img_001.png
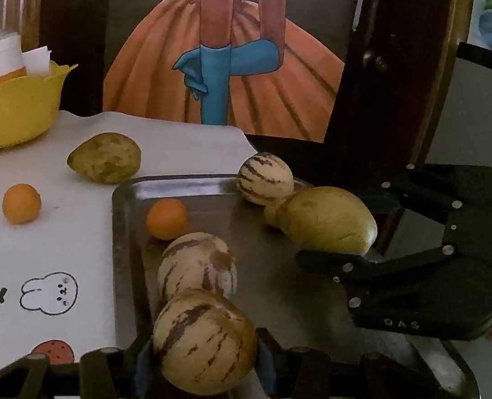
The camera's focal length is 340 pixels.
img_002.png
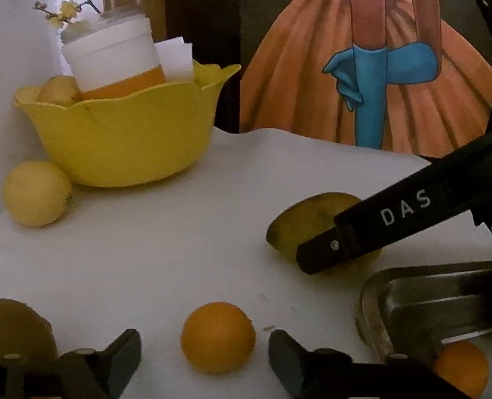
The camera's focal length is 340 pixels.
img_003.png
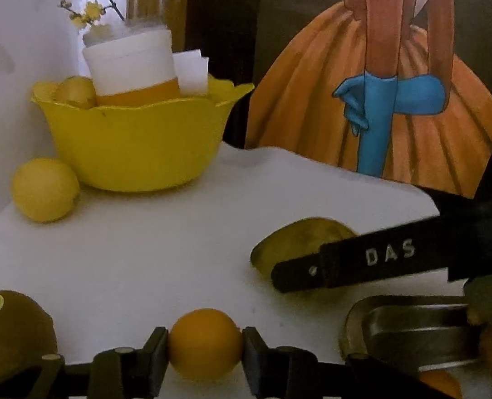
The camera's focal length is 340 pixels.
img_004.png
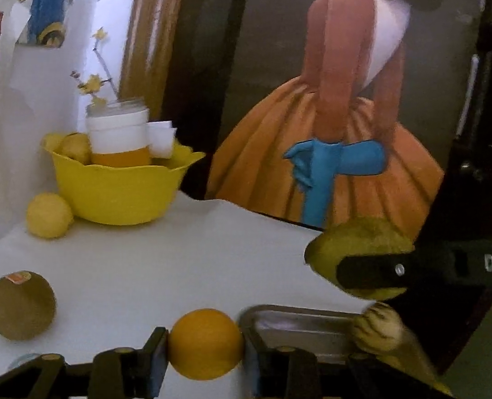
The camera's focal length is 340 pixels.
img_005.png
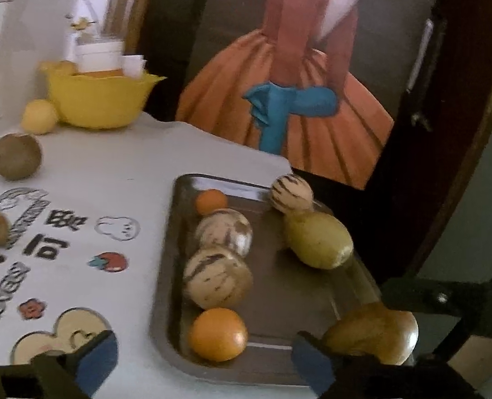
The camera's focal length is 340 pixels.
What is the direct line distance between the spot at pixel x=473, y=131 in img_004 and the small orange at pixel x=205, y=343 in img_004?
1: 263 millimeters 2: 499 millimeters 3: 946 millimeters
3
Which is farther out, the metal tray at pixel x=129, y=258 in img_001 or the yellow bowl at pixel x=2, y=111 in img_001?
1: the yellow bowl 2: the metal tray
1
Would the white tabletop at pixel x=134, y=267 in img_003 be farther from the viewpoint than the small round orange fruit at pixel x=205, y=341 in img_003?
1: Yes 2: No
1
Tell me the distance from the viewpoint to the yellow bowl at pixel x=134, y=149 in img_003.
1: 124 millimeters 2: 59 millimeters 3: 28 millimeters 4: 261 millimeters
4
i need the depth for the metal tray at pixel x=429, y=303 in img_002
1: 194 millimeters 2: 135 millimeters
1
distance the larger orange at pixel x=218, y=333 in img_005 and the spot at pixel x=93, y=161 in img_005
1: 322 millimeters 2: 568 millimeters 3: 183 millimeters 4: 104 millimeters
1
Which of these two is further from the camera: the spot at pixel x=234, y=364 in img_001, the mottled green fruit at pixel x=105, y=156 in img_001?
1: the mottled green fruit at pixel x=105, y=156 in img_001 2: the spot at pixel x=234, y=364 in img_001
1
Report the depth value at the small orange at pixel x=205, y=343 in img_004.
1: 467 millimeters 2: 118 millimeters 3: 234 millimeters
2
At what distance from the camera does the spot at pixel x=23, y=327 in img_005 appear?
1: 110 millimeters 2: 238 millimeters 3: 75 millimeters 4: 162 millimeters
4
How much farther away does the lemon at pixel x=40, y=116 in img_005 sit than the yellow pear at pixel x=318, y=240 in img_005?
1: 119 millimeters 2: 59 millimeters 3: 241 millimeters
1
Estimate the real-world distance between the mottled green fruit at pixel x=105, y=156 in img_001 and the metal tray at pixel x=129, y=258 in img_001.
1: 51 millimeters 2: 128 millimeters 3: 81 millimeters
2
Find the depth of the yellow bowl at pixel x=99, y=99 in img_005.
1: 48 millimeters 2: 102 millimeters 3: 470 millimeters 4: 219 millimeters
3
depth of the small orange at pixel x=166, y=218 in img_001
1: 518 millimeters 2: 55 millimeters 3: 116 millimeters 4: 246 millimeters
4
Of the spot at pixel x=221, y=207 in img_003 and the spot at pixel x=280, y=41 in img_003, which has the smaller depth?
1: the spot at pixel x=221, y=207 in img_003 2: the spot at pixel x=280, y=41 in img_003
1
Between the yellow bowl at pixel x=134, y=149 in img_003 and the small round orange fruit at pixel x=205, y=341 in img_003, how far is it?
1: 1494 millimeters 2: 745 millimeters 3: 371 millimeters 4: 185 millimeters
4
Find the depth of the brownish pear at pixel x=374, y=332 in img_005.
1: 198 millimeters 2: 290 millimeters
1
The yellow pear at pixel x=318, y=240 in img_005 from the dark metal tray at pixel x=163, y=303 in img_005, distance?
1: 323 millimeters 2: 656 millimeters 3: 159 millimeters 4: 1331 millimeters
3
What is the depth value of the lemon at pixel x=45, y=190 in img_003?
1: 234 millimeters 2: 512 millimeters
1
